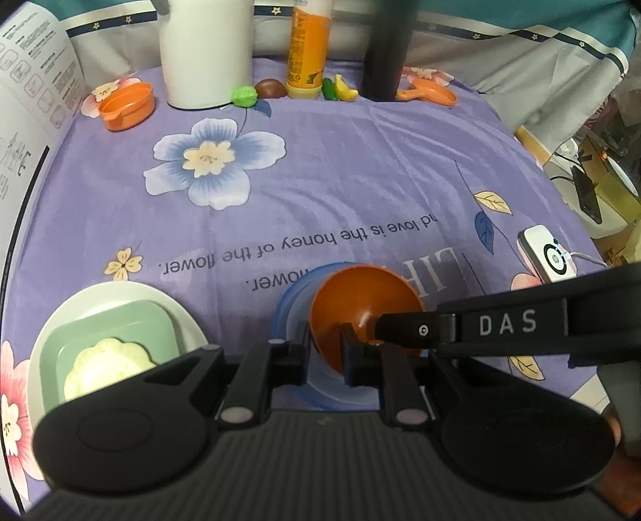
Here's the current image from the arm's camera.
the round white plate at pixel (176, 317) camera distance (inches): 7.7
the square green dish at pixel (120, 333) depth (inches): 7.4
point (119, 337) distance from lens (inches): 7.3
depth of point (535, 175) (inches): 15.6
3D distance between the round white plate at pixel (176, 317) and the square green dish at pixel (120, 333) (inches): 2.1
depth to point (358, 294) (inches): 6.5
